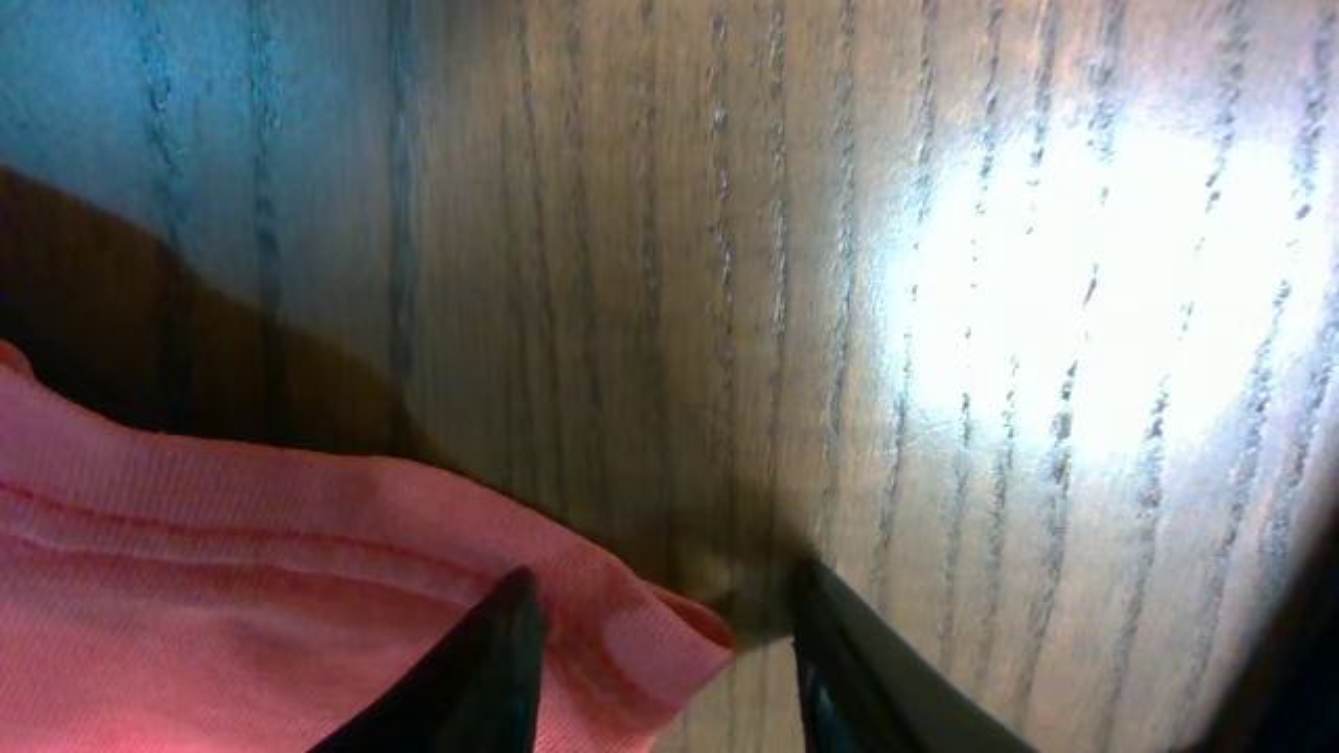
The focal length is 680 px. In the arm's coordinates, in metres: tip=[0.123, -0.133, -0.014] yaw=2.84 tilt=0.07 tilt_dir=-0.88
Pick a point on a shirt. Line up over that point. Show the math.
Shirt: at (250, 607)
Where the gripper would land: (661, 622)
Error right in the image: about -0.057 m
Error up in the image: about 0.002 m
Image right, in the arm's axes = (cos(yaw), sin(yaw)) = (cos(2.84), sin(2.84)) = (-0.955, 0.297)
Image up, in the arm's axes = (-sin(yaw), cos(yaw)) = (-0.297, -0.955)
Move = error right * image right + error up * image up = -0.057 * (-0.955, 0.297) + 0.002 * (-0.297, -0.955) = (0.054, -0.019) m
New position = tip + move = (0.123, -0.133) + (0.054, -0.019) = (0.177, -0.152) m
Length of the move = sqrt(0.054^2 + (-0.019)^2) = 0.057 m
Lined up before moving (within 0.02 m)? 0.057 >= 0.02, so no
